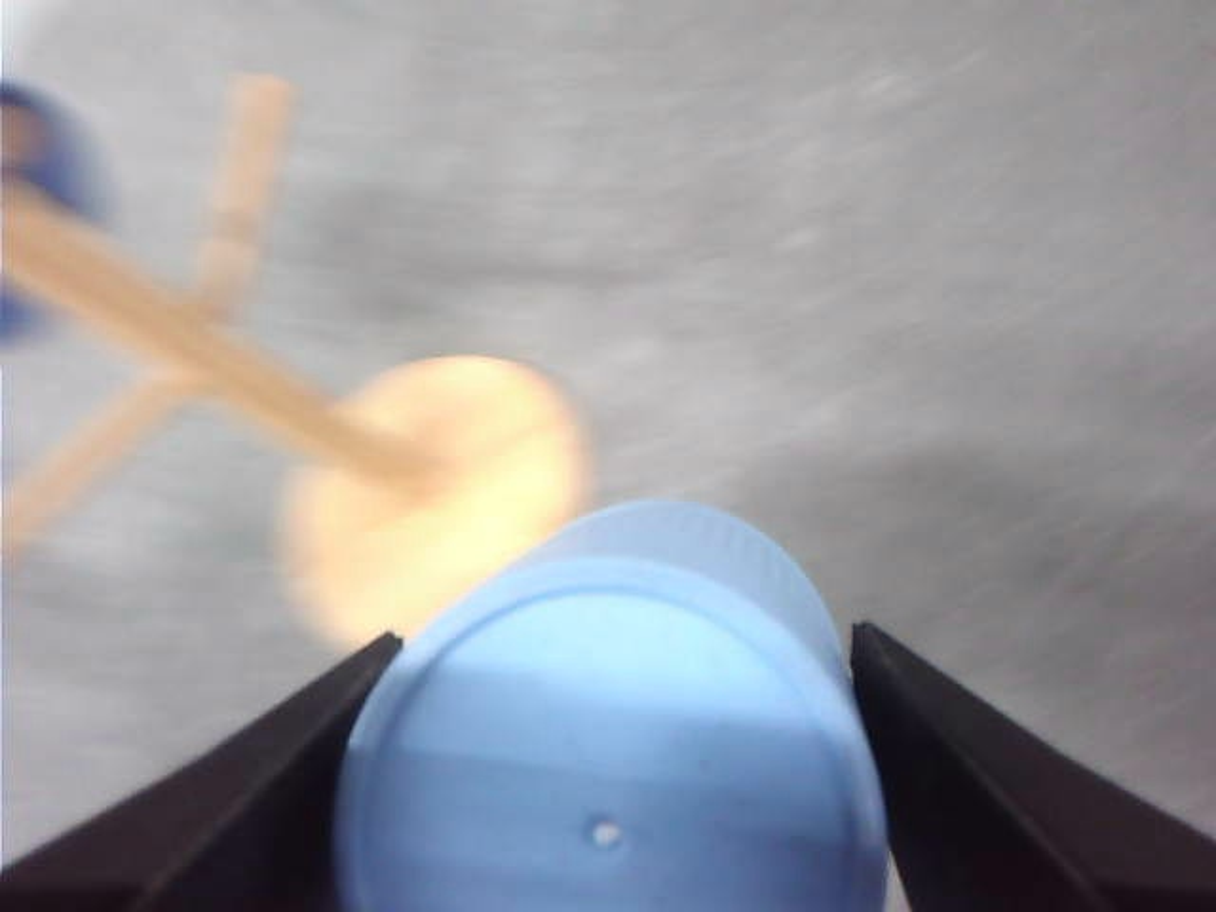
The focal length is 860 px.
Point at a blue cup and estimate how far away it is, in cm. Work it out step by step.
Position in the image: (622, 730)
Endpoints: (365, 706), (855, 706)
Apparent span = 855 − 365 = 490 px
Real span ≈ 5.0 cm
Depth = focal length × real span ÷ apparent span = 860 × 5.0 ÷ 490 = 8.8 cm
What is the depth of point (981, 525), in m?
0.305
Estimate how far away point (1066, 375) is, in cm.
31.6
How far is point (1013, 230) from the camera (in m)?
0.349
